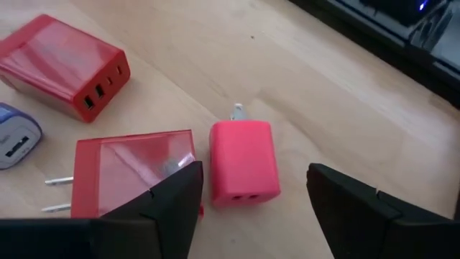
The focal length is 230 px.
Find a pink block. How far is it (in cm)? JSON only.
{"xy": [241, 165], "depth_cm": 11.0}
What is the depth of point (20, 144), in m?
0.117
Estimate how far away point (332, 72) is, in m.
0.187
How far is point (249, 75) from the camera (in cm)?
17.3
